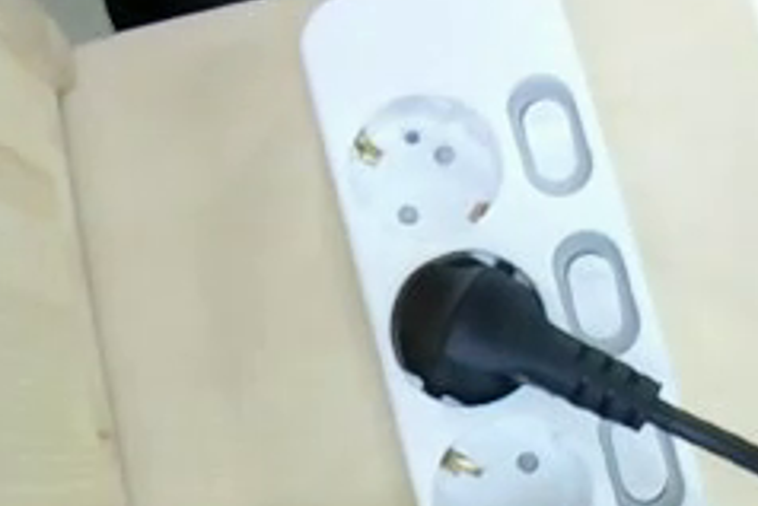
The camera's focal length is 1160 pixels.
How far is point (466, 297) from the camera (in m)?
0.259
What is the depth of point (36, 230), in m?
0.287
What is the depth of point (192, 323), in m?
0.326
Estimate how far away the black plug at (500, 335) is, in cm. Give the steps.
Actual size ~ 5.9 cm
Edges: (393, 309), (634, 369)
Size in pixels = sqrt((634 - 393)**2 + (369 - 309)**2) = 248 px
Depth = focal length * actual size / size in pixels = 1160 * 5.9 / 248 = 27.6 cm
